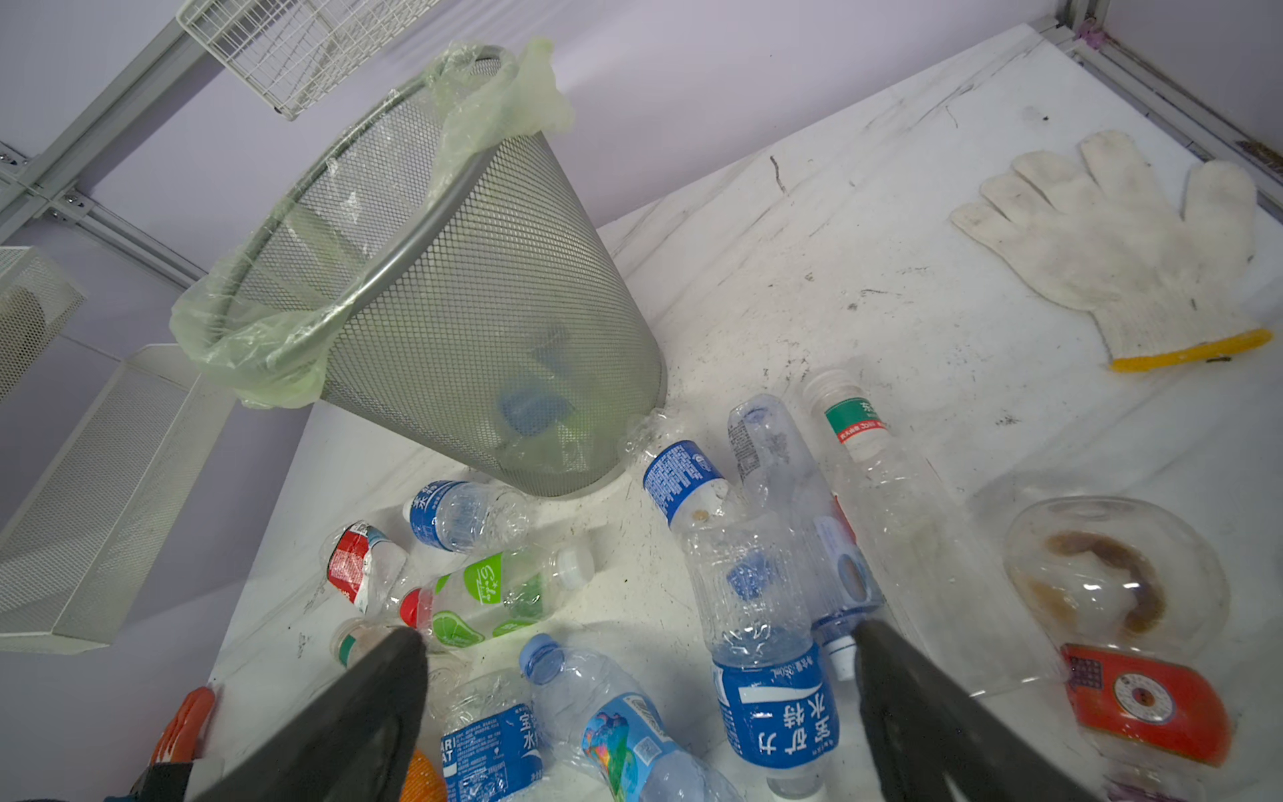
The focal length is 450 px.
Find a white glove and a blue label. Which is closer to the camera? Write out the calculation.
White glove: pixel (1098, 243), depth ≈ 34.0 cm
Blue label: pixel (777, 700), depth ≈ 24.0 cm
Depths: 24.0 < 34.0
Closer: blue label
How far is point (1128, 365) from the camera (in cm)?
29.7
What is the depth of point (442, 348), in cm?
26.8
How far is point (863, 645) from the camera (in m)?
0.089
